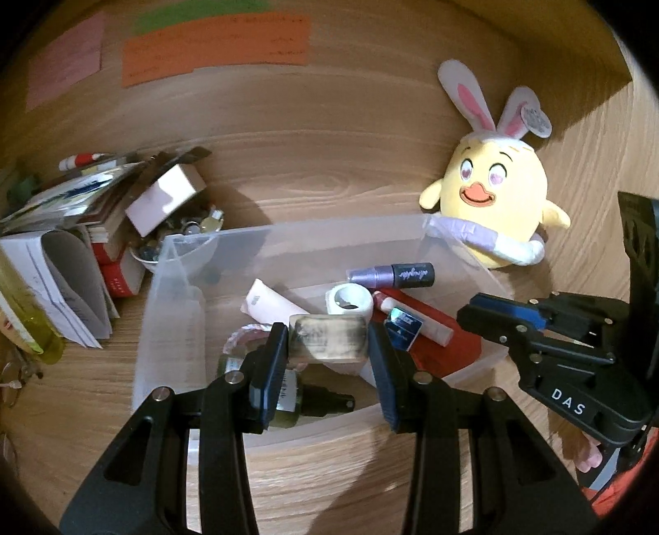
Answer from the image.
Measured from the camera, the spot at pixel 173,142 is twenty-two centimetres away.
For the spot at pixel 174,180 versus the spot at pixel 291,101, closer to the camera is the spot at pixel 174,180.
In camera coordinates, the spot at pixel 237,138 has a depth of twenty-four centimetres.
The spot at pixel 358,308 has a depth from the camera of twenty-one centimetres.
Looking through the camera, the spot at pixel 380,135 is about twenty-nine centimetres away.
